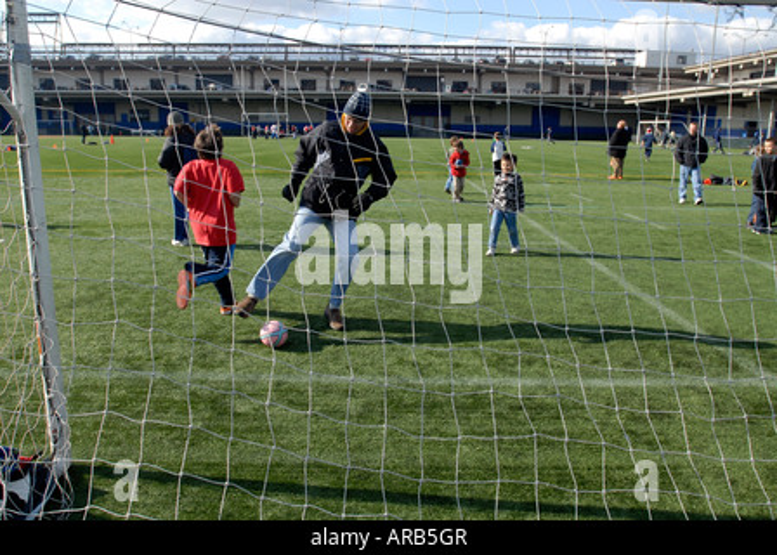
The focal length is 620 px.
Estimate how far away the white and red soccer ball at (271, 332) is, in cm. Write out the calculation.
Edges: (259, 334), (288, 334)
Real size ≈ 23.1 cm
Size in the image = 288 − 259 = 29 px
Distance = focal length × real size / size in the image = 620 × 23.1 / 29 = 493.9 cm
